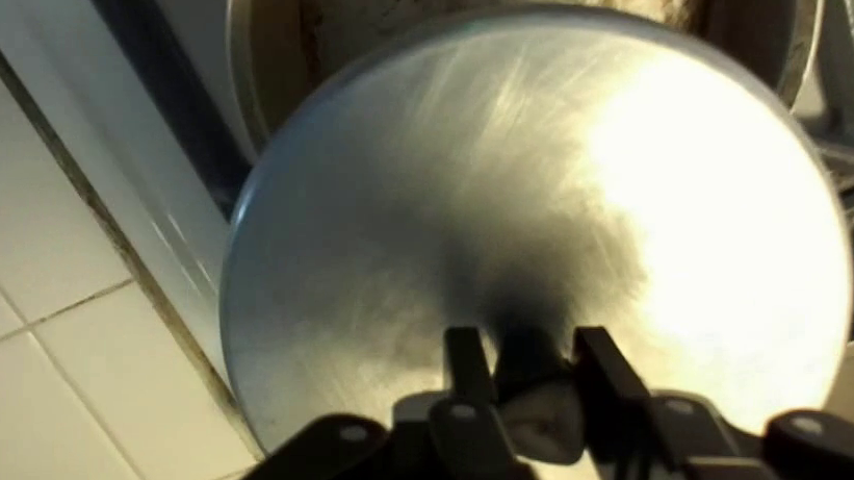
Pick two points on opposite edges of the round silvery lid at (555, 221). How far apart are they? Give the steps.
Real size ≈ 14.3 cm
Opposite edges: (233, 234), (841, 210)
Size in pixels = √((841 − 233)² + (234 − 210)²) = 608 px
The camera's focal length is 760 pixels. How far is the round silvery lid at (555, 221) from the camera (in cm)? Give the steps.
Distance = focal length × real size ÷ size in pixels = 760 × 14.3 ÷ 608 = 17.9 cm
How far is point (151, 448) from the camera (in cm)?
37.9
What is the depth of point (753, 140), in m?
0.168
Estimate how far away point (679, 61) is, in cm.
16.3
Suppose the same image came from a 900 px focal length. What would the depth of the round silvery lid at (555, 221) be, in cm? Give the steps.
Distance = focal length × real size ÷ size in pixels = 900 × 14.3 ÷ 608 = 21.2 cm
